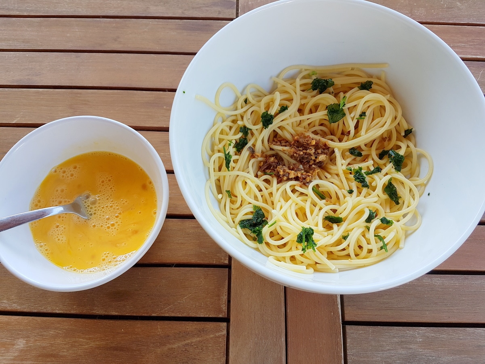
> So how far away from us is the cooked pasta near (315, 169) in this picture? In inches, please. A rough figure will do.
Around 16 in.
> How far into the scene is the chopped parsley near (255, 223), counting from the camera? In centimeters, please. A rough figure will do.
Around 38 cm.
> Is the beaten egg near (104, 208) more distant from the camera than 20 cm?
Yes.
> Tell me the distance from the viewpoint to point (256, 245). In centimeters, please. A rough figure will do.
Around 38 cm.
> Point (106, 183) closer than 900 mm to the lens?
Yes.
